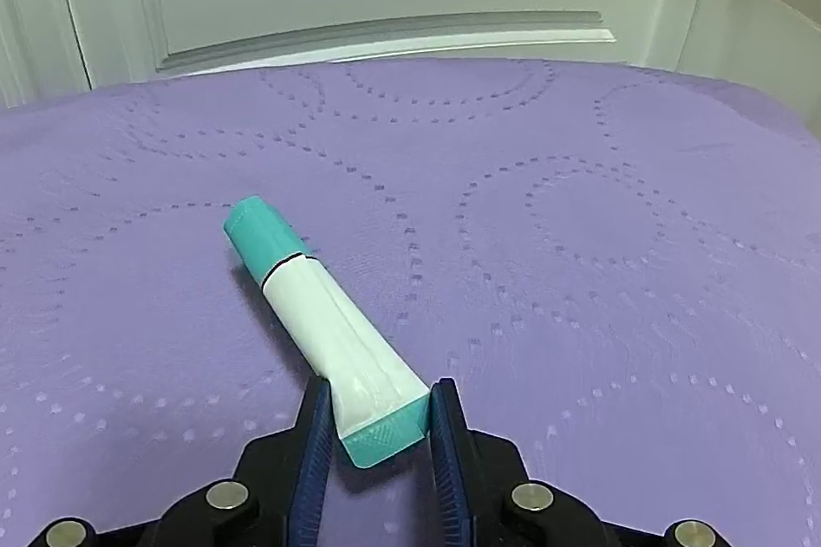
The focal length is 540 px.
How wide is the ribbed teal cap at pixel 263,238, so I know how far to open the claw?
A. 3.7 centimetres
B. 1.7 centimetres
B

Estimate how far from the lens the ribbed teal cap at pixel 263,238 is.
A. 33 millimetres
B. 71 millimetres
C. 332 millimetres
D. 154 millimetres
D

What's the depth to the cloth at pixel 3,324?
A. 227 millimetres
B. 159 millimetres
B

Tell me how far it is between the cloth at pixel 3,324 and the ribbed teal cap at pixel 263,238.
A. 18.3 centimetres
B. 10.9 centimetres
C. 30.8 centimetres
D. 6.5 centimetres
B

